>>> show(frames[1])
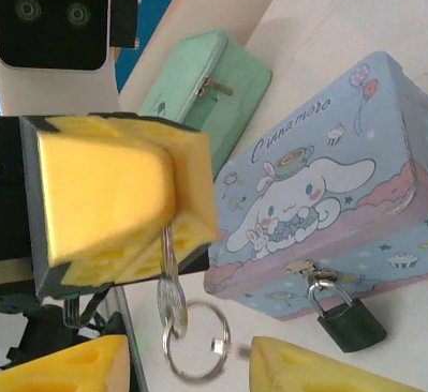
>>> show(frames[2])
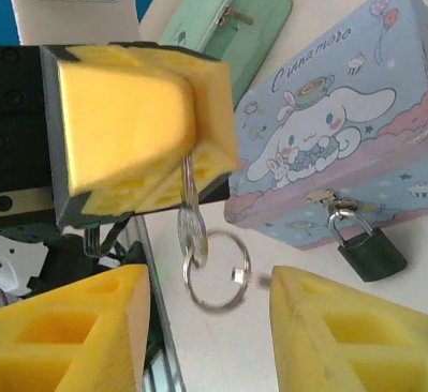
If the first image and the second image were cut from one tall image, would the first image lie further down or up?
up
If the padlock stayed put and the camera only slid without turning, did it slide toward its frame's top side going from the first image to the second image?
no
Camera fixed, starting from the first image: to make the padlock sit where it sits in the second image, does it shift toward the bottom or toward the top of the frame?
toward the top
